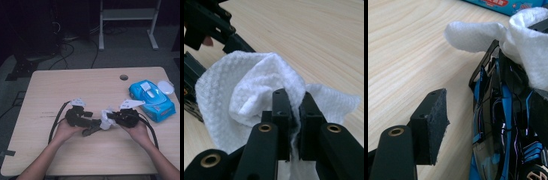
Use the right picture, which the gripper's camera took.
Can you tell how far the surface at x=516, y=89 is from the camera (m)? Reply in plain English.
The estimated depth of the surface at x=516, y=89 from the camera is 0.095 m.

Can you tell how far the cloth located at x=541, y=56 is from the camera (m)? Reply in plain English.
The estimated depth of the cloth located at x=541, y=56 from the camera is 0.086 m.

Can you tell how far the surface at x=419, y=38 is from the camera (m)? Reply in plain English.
The estimated depth of the surface at x=419, y=38 from the camera is 0.215 m.

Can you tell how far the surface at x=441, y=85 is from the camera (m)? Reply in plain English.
The estimated depth of the surface at x=441, y=85 from the camera is 0.182 m.

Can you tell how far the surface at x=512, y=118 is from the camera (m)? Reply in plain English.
The estimated depth of the surface at x=512, y=118 from the camera is 0.085 m.

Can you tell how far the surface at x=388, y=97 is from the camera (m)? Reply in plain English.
The estimated depth of the surface at x=388, y=97 from the camera is 0.163 m.

